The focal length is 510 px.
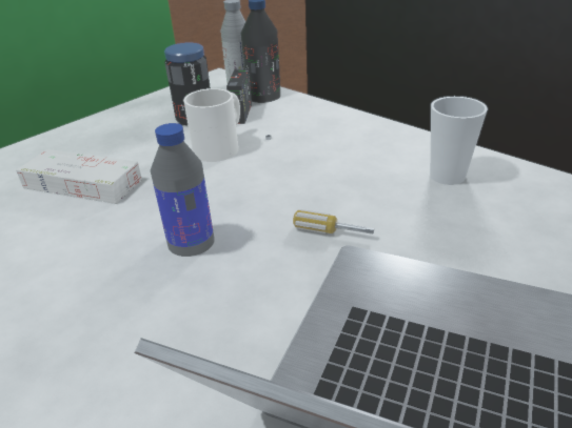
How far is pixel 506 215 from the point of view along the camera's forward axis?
65.2 cm

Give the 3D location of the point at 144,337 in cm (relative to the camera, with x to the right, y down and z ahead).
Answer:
(-14.2, 12.4, 51.0)

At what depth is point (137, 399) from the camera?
450 millimetres

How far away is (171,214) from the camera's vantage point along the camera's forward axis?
578 mm

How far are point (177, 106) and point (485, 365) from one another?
2.179 ft

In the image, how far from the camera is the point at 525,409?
16.13 inches

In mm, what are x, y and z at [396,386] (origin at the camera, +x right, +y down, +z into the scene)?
(95, 148, 434)

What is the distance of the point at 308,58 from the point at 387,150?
67.2cm

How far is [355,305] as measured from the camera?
51.6 centimetres

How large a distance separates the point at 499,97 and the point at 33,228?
3.007ft

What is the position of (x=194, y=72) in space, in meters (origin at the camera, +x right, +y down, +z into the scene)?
(-0.154, -0.238, 0.860)

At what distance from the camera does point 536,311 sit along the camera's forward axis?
498 millimetres

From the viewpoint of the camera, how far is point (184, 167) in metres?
0.554

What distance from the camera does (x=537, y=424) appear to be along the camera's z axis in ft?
1.309

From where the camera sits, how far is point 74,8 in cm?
105.3

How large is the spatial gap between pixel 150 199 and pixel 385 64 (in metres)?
0.746
